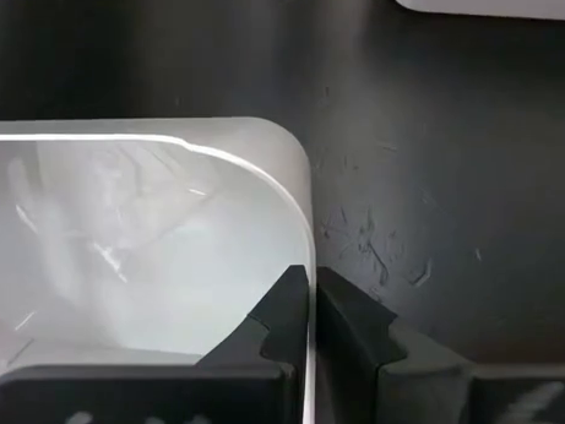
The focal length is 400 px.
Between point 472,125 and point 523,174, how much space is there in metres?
0.040

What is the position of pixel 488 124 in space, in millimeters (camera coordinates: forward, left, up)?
(232, -120, 51)

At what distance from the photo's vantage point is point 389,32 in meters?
0.248

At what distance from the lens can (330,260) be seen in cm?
22.4

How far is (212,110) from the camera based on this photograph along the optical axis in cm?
24.7

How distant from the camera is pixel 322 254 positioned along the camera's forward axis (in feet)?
0.738

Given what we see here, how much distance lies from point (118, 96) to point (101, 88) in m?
0.014

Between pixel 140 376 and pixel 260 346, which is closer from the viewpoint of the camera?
pixel 140 376

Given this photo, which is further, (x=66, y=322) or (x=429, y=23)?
(x=429, y=23)

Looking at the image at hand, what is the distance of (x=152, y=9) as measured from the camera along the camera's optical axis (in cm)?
26.6

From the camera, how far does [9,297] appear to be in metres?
0.195

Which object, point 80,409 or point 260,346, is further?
point 260,346

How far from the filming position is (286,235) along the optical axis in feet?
0.545

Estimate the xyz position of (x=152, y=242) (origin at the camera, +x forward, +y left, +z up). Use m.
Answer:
(0.187, 0.062, -0.014)

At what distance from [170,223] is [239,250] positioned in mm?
35

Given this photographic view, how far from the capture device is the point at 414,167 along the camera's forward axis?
23.1cm

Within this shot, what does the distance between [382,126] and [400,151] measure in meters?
0.018

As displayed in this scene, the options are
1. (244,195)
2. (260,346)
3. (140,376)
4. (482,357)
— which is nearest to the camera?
(140,376)

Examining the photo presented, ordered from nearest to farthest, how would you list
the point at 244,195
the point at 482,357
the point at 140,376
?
the point at 140,376 → the point at 244,195 → the point at 482,357

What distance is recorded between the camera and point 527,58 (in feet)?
0.783

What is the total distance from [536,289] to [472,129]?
95 millimetres

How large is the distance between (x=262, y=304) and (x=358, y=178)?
0.164 m

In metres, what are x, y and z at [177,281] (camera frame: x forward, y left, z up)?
(0.190, 0.051, -0.033)
